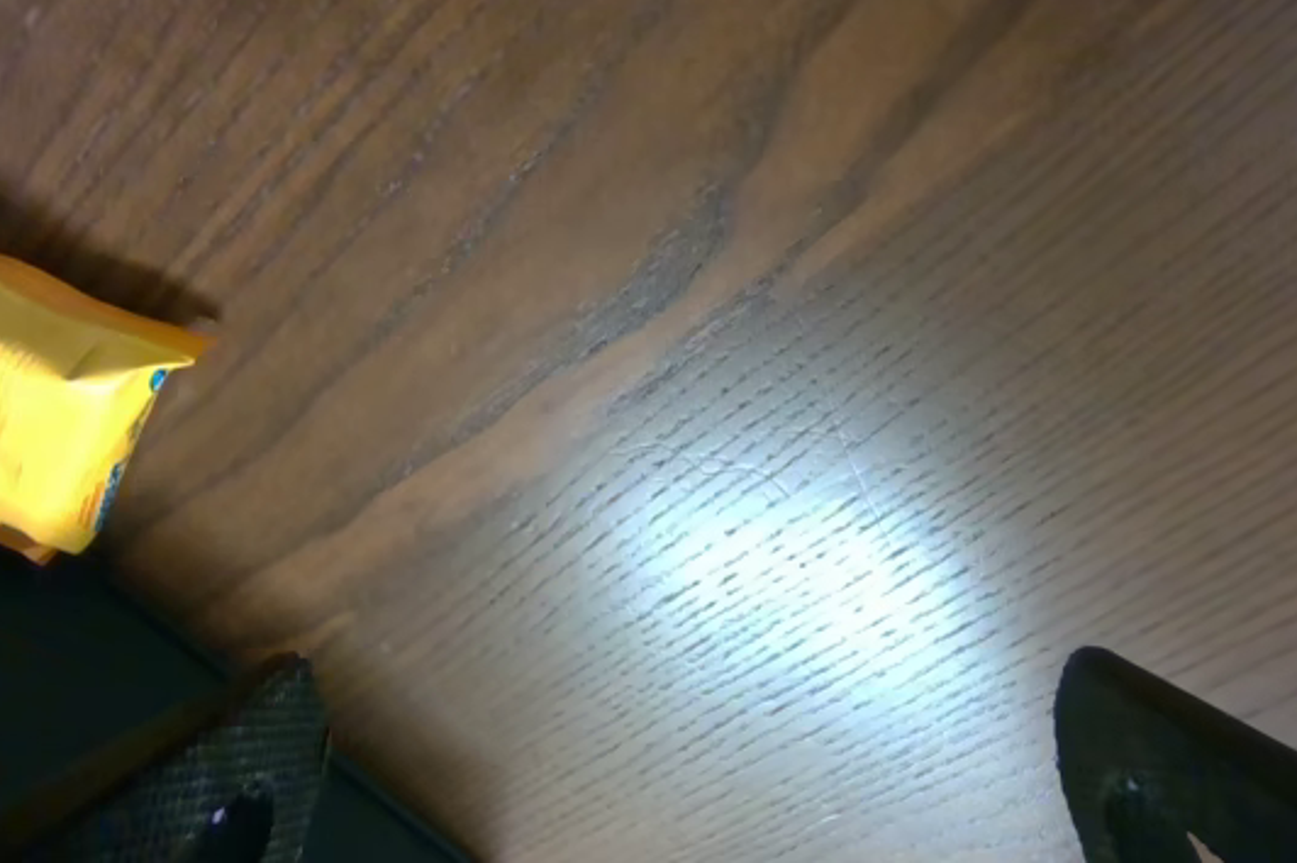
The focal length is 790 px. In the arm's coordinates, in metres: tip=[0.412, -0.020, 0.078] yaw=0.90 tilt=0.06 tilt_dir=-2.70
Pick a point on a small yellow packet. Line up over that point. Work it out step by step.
Small yellow packet: at (37, 364)
Where the gripper would land: (703, 420)
Gap right in the image: about -0.131 m
Gap up in the image: about 0.019 m
Image right, in the arm's axes = (cos(yaw), sin(yaw)) = (cos(0.90), sin(0.90)) = (0.622, 0.783)
Image up, in the arm's axes = (-sin(yaw), cos(yaw)) = (-0.783, 0.622)
Move = gap right * image right + gap up * image up = -0.131 * (0.622, 0.783) + 0.019 * (-0.783, 0.622) = (-0.096, -0.091) m
Goal = tip + move = (0.412, -0.020) + (-0.096, -0.091) = (0.316, -0.111) m
Length of the move = sqrt((-0.096)^2 + (-0.091)^2) = 0.132 m
Lined up before moving (within 0.02 m)? 0.132 >= 0.02, so no
